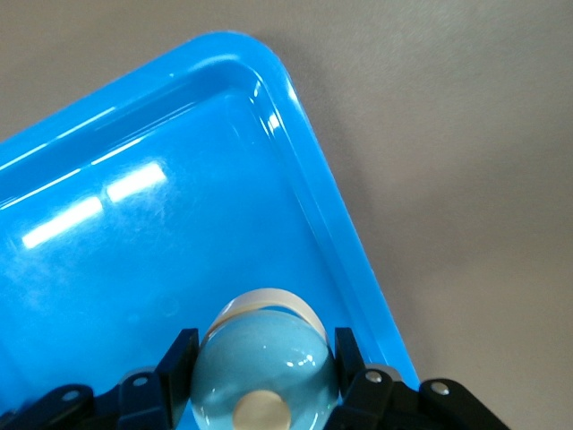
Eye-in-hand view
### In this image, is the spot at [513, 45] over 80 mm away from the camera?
Yep

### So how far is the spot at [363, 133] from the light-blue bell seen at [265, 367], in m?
Approx. 0.144 m

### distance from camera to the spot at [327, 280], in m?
Approx. 0.229 m

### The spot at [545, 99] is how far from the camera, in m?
Approx. 0.198 m

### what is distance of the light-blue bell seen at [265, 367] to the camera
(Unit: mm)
Approx. 124 mm

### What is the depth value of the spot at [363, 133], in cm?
Approx. 20.8 cm

